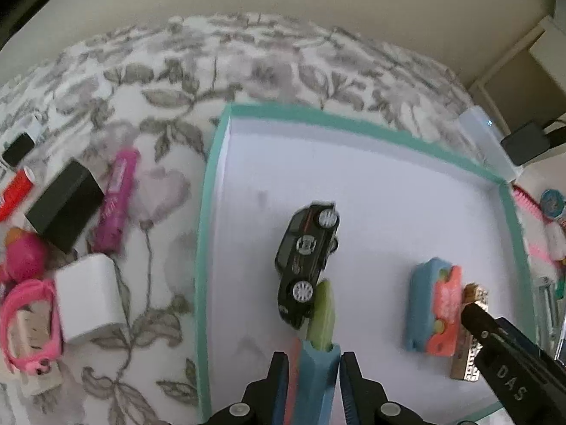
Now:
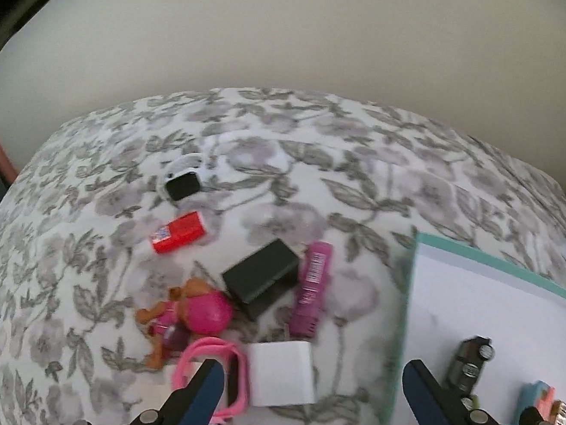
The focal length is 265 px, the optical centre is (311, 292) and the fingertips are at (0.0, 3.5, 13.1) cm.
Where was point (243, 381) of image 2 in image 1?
[56, 318]
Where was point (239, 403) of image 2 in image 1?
[53, 343]
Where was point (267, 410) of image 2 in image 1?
[92, 346]
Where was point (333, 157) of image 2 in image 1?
[153, 67]
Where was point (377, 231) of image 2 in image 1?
[192, 122]
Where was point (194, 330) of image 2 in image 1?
[16, 279]
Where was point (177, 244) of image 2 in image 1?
[12, 206]
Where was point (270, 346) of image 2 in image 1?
[70, 270]
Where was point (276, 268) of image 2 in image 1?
[67, 188]
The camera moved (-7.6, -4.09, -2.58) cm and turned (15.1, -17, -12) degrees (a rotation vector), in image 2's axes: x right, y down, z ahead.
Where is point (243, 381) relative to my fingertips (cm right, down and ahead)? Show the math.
In image 1: (56, 318)
Lens distortion: too large to triangulate
Depth ≈ 16.4 cm
Right of the camera ≈ -4.5 cm
Down from the camera ≈ 5.9 cm
From the fingertips = (right, down, depth) - fingertips = (-4.5, 5.9, 16.4) - (0.0, 3.5, 13.1) = (-4.5, 2.4, 3.3) cm
If I closed now, would that point be between the fingertips? no
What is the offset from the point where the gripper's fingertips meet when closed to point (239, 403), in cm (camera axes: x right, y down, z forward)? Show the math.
In image 1: (53, 343)
Lens distortion: too large to triangulate
Depth ≈ 15.3 cm
Right of the camera ≈ -4.5 cm
Down from the camera ≈ 7.0 cm
From the fingertips = (right, down, depth) - fingertips = (-4.5, 7.0, 15.3) - (0.0, 3.5, 13.1) = (-4.5, 3.5, 2.2) cm
If I closed now, would that point be between the fingertips? no
